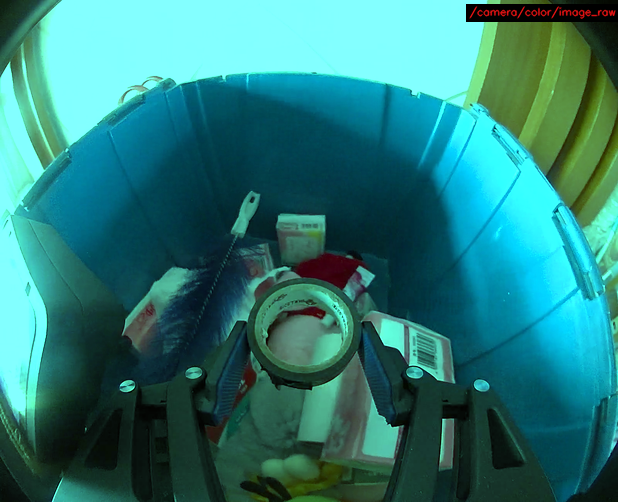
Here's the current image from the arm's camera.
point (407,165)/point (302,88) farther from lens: point (407,165)
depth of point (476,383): 6 cm
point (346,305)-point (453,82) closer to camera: point (346,305)
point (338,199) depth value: 36 cm
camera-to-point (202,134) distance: 28 cm
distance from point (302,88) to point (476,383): 31 cm
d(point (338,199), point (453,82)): 41 cm
